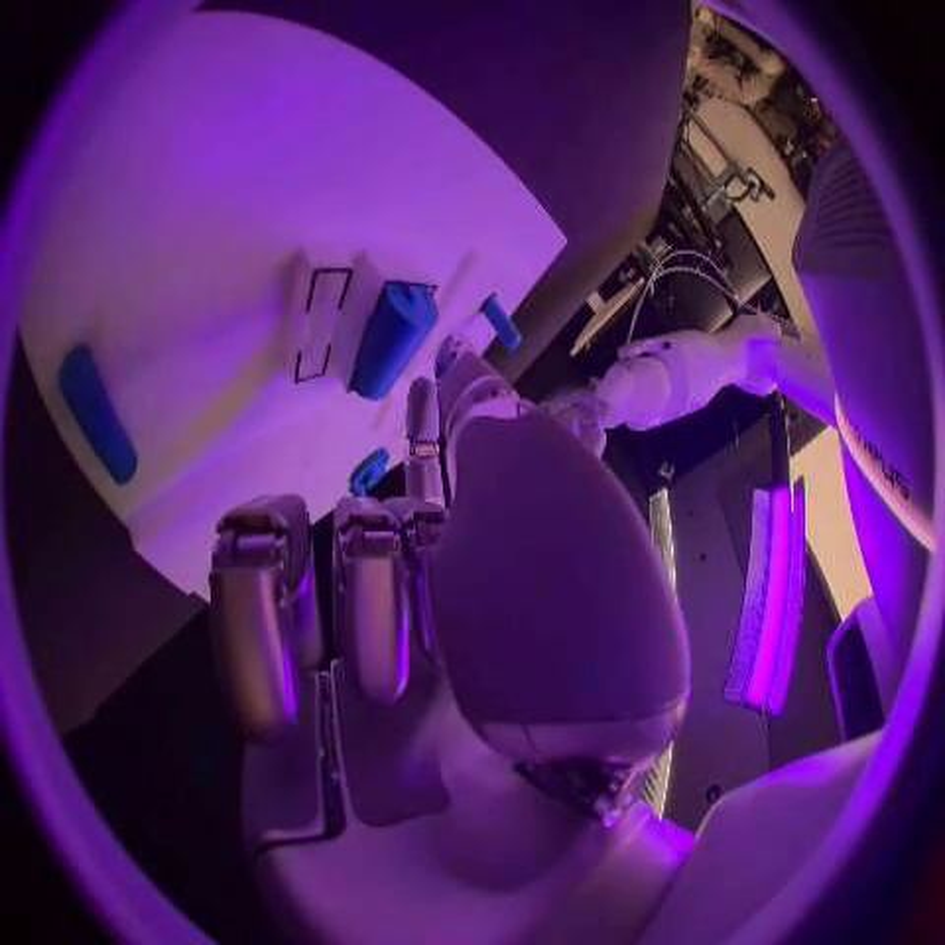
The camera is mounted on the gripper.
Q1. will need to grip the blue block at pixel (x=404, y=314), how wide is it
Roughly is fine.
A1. Roughly 3 cm.

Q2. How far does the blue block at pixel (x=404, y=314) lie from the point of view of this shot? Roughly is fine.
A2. Roughly 12 cm.

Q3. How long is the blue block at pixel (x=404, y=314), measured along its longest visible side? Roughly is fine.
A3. Roughly 6 cm.

